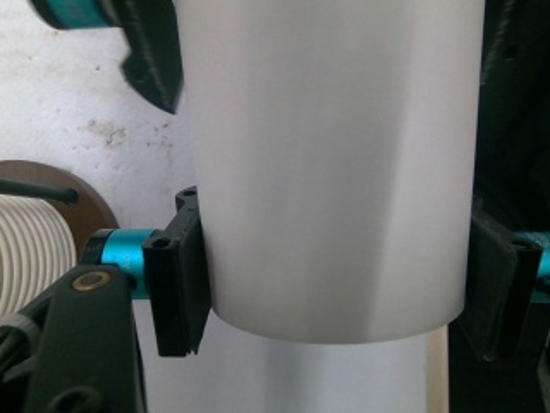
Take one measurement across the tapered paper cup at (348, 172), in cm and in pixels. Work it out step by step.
Actual span ≈ 5.8 cm
Endpoints: (196, 172), (473, 172)
Span in pixels = 473 - 196 = 277 px
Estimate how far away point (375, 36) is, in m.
0.063
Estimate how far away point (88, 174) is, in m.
0.202
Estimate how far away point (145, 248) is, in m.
0.072
